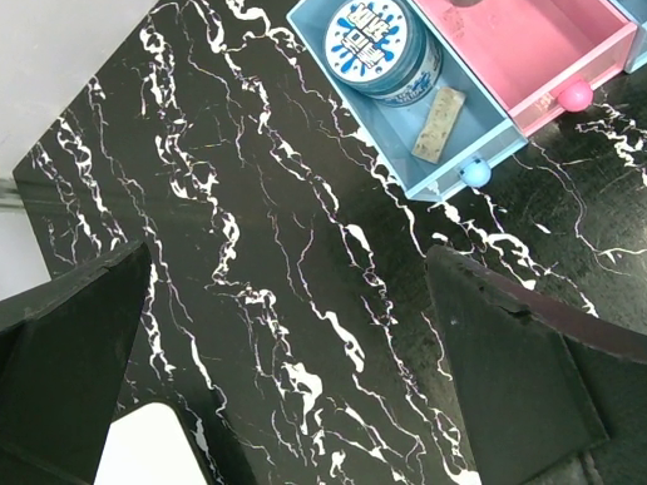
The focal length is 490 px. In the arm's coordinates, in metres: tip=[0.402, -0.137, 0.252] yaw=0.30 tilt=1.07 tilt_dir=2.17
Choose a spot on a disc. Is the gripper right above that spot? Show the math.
Disc: pixel (381, 44)
Where the gripper would land: (447, 253)
Offset right in the picture ≈ -0.022 m
Offset up in the picture ≈ 0.135 m
Picture right, in the arm's axes = (cos(yaw), sin(yaw)) = (cos(0.30), sin(0.30)) = (0.955, 0.296)
Picture up, in the arm's axes = (-sin(yaw), cos(yaw)) = (-0.296, 0.955)
Move = offset right × picture right + offset up × picture up = -0.022 × (0.955, 0.296) + 0.135 × (-0.296, 0.955) = (-0.061, 0.122) m
Goal = tip + move = (0.402, -0.137) + (-0.061, 0.122) = (0.341, -0.015) m
Length of the move = √((-0.061)² + 0.122²) = 0.136 m
Lined up (within 0.02 m)? 0.136 ≥ 0.02, so no
